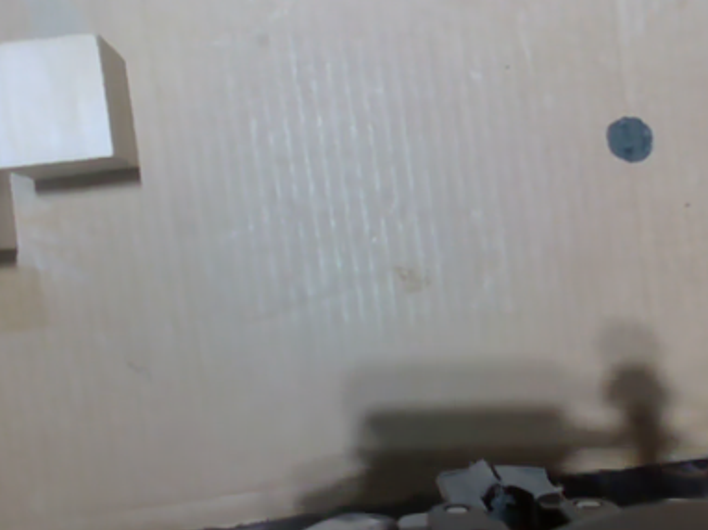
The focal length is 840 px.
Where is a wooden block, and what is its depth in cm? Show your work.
Position in the image: (58, 84)
Opposite edges: (51, 40), (67, 174)
Size in pixels = √((67 − 51)² + (174 − 40)²) = 135 px
True size ≈ 5.5 cm
Depth = focal length × true size / size in pixels = 840 × 5.5 / 135 = 34.2 cm
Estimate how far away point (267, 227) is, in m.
0.40
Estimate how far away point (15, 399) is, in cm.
40.2
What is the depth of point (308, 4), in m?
0.40
